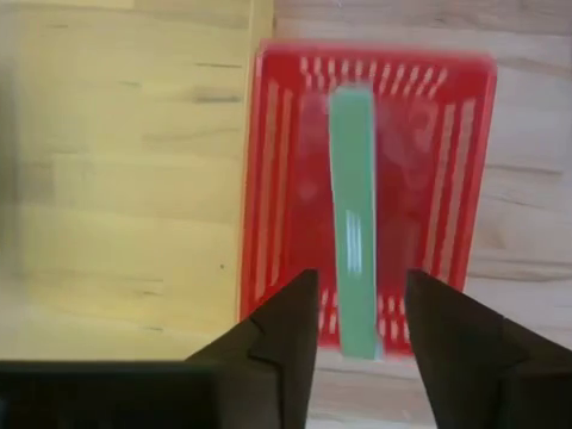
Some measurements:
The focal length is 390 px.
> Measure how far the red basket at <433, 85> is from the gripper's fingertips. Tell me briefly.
roughly 5.2 in
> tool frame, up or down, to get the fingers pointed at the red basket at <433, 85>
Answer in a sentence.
Go up.
